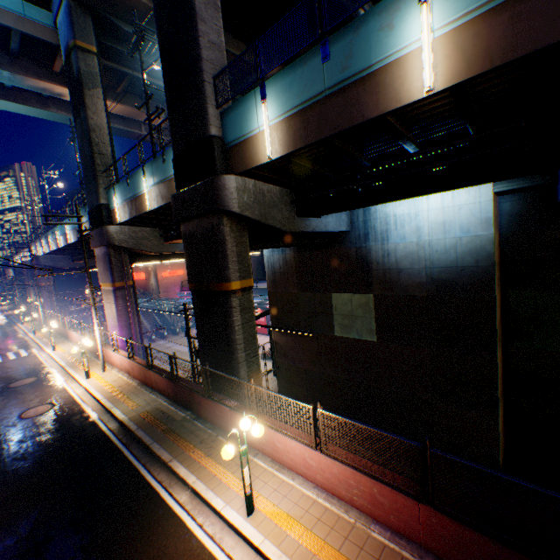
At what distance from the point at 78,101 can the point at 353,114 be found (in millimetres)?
22464

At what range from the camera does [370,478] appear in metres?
6.14

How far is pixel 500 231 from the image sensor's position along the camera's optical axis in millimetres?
14492

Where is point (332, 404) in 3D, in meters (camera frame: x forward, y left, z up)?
(20.64, -3.84, -9.19)

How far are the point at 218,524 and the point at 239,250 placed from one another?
8.69m

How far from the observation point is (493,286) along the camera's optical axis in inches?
522

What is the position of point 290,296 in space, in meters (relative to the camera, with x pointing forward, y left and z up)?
(21.86, -0.85, -1.26)

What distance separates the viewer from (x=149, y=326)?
163 ft

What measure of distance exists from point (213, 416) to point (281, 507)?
4.38 metres

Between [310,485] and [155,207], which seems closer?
[310,485]

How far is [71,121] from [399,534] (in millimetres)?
36077

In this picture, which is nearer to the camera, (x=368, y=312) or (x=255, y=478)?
(x=255, y=478)

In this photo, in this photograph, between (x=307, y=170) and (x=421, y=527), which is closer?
(x=421, y=527)

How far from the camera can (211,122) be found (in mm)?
10922

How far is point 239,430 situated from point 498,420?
43.4 feet

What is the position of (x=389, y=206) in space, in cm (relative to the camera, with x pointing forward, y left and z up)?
(1591, -624, 420)

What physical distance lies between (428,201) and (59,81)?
33031 millimetres

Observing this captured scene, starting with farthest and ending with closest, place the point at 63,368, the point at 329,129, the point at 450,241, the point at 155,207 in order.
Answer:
the point at 63,368 → the point at 155,207 → the point at 450,241 → the point at 329,129

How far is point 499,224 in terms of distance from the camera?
14500 mm

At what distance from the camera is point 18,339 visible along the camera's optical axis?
29.2 meters

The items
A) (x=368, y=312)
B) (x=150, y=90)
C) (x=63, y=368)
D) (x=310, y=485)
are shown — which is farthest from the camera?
(x=150, y=90)

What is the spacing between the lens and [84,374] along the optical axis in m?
16.9

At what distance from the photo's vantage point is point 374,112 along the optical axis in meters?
7.27
